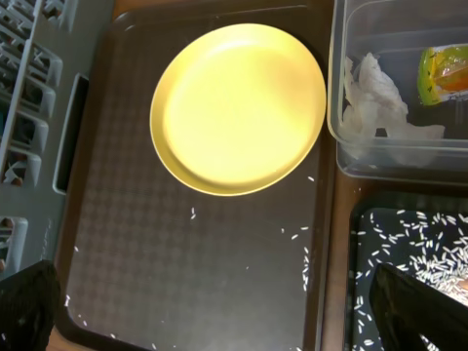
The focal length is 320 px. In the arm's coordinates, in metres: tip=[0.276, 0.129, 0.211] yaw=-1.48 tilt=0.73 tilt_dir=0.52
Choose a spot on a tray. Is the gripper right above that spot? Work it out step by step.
Tray: pixel (194, 254)
Where the gripper would land: (294, 260)
Offset right in the picture ≈ -0.099 m
Offset up in the picture ≈ 0.004 m
Picture right, in the arm's axes = (cos(yaw), sin(yaw)) = (cos(-1.48), sin(-1.48)) = (0.091, -0.996)
Picture up, in the arm's axes = (-sin(yaw), cos(yaw)) = (0.996, 0.091)
Move = offset right * picture right + offset up * picture up = -0.099 * (0.091, -0.996) + 0.004 * (0.996, 0.091) = (-0.005, 0.099) m
Target = tip + move = (0.276, 0.129) + (-0.005, 0.099) = (0.271, 0.228) m
Length of the move = sqrt((-0.005)^2 + 0.099^2) = 0.099 m
Lined up (within 0.02 m)? 0.099 >= 0.02, so no
